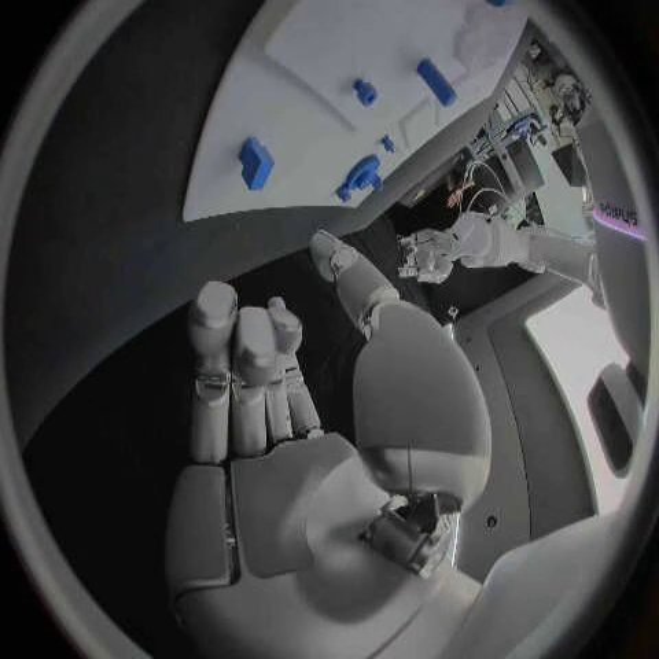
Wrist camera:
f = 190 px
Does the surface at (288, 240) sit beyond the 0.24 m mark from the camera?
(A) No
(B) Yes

B

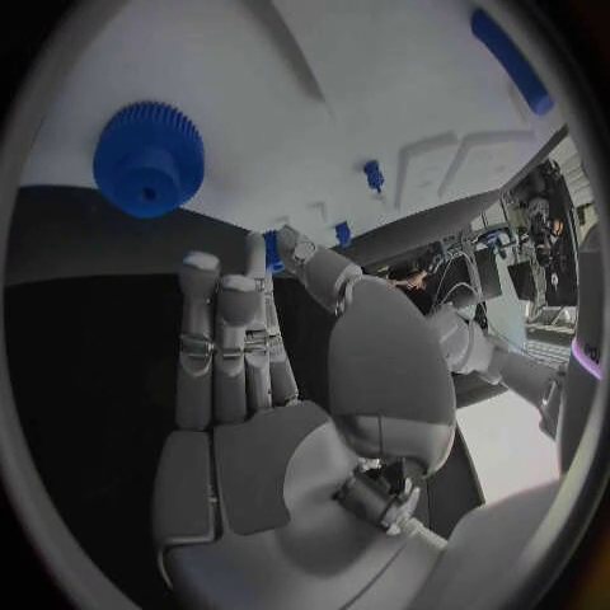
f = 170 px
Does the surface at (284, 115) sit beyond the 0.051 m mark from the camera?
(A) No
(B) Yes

B

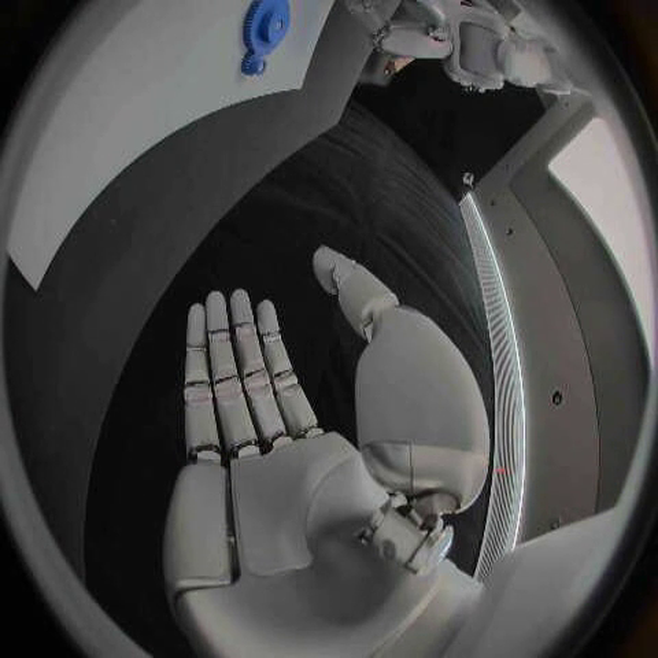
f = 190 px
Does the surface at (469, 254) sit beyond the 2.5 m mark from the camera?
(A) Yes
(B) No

B

